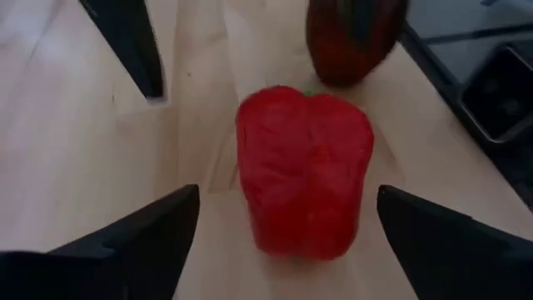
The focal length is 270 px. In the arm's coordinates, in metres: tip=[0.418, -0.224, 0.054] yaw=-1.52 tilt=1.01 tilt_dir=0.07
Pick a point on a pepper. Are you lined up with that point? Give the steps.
Pepper: at (304, 167)
Spot straight below the gripper: (293, 199)
Offset right in the picture ≈ 0.004 m
Offset up in the picture ≈ 0.009 m
Picture right, in the arm's axes = (cos(yaw), sin(yaw)) = (cos(-1.52), sin(-1.52)) = (0.051, -0.999)
Picture up, in the arm's axes = (-sin(yaw), cos(yaw)) = (0.999, 0.051)
Move = offset right × picture right + offset up × picture up = 0.004 × (0.051, -0.999) + 0.009 × (0.999, 0.051) = (0.009, -0.004) m
Goal = tip + move = (0.418, -0.224) + (0.009, -0.004) = (0.427, -0.228) m
Distance to move = √(0.009² + (-0.004)²) = 0.010 m
Lined up (within 0.02 m)? 0.010 < 0.02, so yes
